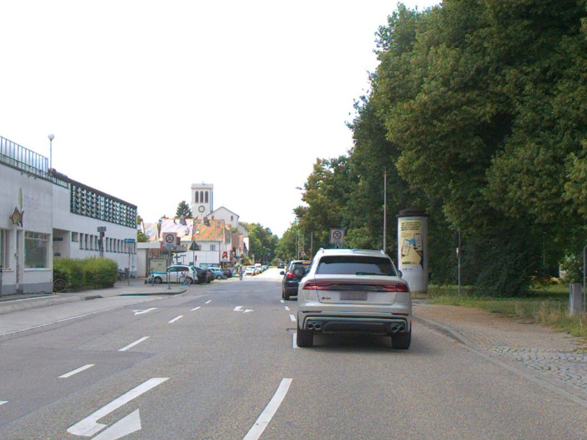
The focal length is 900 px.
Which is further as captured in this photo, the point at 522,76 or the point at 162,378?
the point at 522,76

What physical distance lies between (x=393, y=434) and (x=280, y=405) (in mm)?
1657

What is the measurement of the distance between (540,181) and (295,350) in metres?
9.55

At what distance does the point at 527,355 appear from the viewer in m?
14.8

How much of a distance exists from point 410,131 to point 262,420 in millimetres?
16690

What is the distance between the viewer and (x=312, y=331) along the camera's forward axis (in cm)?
1498

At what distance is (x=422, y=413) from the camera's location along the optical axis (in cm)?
879

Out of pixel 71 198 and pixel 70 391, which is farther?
pixel 71 198

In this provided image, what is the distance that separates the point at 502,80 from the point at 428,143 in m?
2.40

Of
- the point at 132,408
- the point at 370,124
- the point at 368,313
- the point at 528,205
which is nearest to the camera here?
the point at 132,408

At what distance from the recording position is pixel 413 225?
4441 cm

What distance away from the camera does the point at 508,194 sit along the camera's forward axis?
22.5 metres

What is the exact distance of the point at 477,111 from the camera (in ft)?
74.8

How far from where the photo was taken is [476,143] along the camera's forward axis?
23677 millimetres

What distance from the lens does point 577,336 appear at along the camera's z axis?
17.8m

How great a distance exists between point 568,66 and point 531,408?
14532mm

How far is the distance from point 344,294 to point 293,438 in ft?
22.8

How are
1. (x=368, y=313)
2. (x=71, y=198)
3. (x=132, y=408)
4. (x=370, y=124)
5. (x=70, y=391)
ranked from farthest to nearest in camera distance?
(x=71, y=198)
(x=370, y=124)
(x=368, y=313)
(x=70, y=391)
(x=132, y=408)

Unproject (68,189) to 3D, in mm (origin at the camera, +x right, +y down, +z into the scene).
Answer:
(-16702, -2179, 66124)

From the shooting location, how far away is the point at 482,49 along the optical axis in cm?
2380

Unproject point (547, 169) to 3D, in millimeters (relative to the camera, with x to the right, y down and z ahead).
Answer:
(6076, -1155, 21685)

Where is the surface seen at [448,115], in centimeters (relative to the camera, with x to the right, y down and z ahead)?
(402, -259, 2353)

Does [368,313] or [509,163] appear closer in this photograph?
[368,313]
